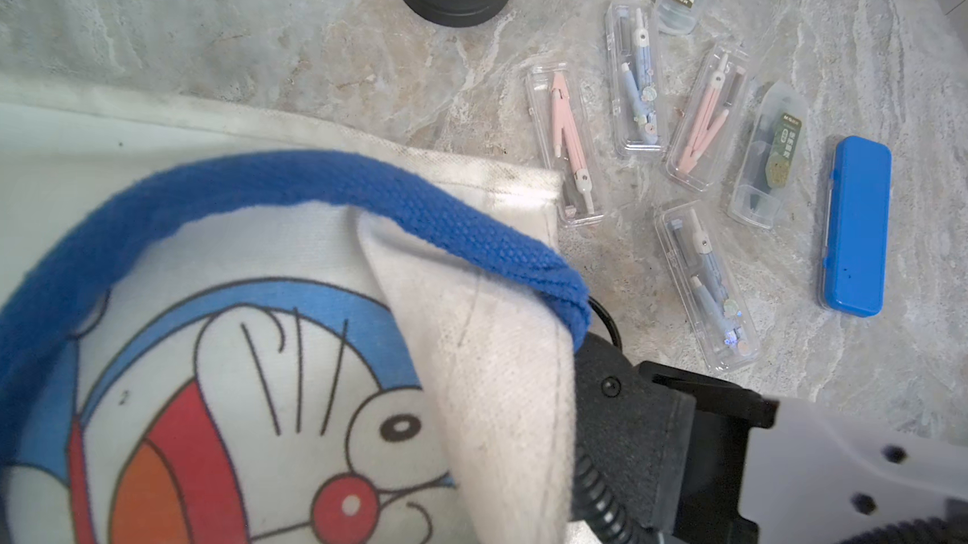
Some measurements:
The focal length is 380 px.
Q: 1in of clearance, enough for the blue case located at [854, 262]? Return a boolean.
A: false
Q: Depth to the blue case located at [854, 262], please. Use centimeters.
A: 34.0
